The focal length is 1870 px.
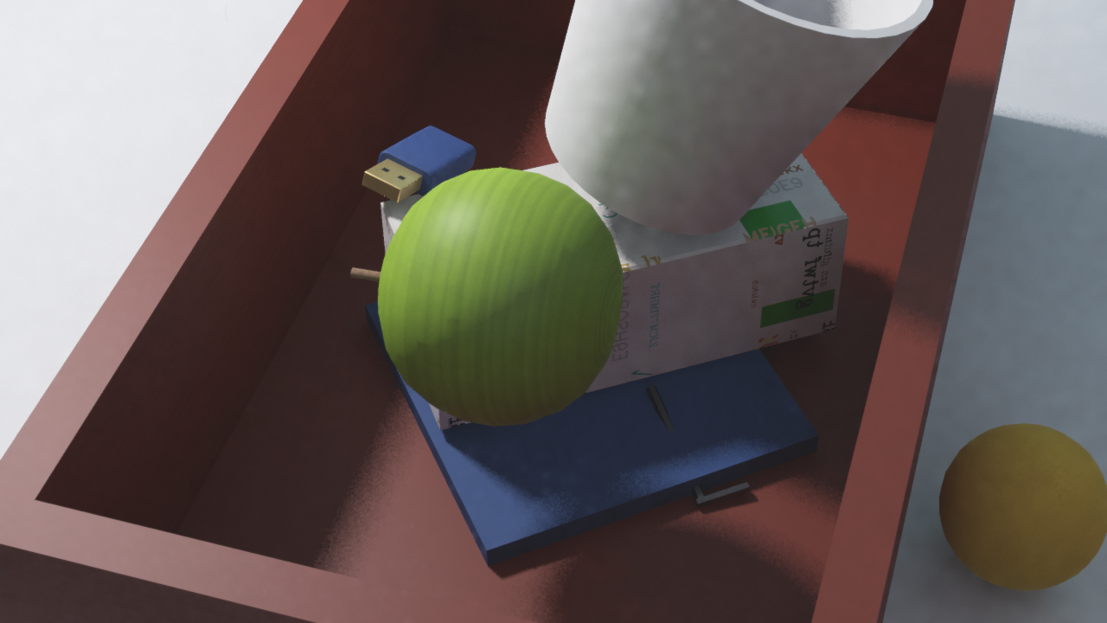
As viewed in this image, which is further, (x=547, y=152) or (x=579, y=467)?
(x=547, y=152)

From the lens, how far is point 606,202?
0.490 meters

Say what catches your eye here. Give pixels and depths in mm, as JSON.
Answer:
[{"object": "ball", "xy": [1024, 506], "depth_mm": 460}]

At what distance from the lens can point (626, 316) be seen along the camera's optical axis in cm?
50.9

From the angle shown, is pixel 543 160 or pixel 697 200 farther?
pixel 543 160

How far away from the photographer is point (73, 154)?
0.617 m

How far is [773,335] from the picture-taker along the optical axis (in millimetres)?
535

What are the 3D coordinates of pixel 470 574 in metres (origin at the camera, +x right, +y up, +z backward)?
(-0.022, -0.069, -0.492)

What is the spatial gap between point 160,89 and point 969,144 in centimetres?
28.5

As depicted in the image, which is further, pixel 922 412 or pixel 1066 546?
pixel 1066 546

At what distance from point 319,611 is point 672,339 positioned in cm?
16.0

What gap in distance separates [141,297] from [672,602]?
0.156m

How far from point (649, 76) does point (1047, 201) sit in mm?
192

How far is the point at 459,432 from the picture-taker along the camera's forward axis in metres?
0.517

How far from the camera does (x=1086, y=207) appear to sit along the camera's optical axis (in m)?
0.591

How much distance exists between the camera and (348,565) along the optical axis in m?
0.494

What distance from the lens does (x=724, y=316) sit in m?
0.522

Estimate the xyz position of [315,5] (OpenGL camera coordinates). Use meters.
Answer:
(-0.070, 0.090, -0.547)
